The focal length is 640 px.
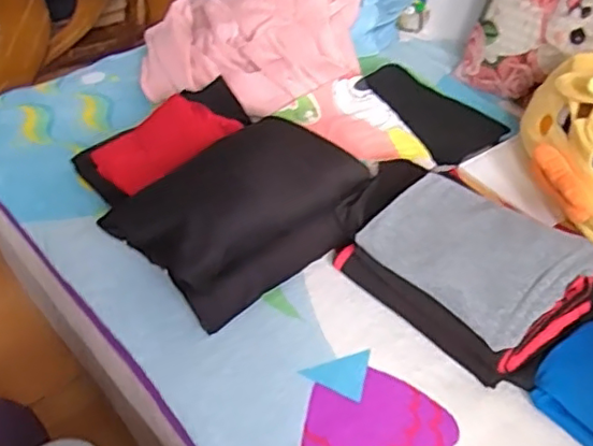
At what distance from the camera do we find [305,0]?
117.9cm

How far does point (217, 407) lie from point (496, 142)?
25.01 inches

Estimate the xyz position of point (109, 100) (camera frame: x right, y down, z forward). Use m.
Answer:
(-0.336, -0.219, 1.144)

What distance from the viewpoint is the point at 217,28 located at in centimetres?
112.1

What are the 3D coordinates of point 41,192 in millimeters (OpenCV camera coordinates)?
(-395, -47, 988)

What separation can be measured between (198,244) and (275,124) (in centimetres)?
24.2

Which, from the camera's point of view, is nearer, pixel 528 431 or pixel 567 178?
pixel 528 431

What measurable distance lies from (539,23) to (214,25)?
545 millimetres

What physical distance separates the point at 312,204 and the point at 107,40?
4.078ft

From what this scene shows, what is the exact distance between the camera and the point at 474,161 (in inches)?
40.13

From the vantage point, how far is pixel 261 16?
3.694ft

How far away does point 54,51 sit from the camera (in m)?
1.64

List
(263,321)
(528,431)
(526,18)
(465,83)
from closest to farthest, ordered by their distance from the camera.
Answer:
(528,431)
(263,321)
(526,18)
(465,83)

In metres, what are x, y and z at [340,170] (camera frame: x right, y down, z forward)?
(0.057, -0.069, 0.838)

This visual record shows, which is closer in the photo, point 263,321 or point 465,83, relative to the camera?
point 263,321

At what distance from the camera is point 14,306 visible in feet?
4.47

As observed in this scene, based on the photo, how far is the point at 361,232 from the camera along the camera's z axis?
801 mm

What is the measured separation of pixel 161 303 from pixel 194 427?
18.3cm

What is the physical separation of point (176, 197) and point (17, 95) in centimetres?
59.8

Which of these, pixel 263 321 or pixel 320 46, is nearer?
pixel 263 321

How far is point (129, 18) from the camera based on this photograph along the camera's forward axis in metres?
1.81

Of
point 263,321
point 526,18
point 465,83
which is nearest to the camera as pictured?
point 263,321

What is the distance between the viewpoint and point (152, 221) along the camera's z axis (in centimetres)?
74.4
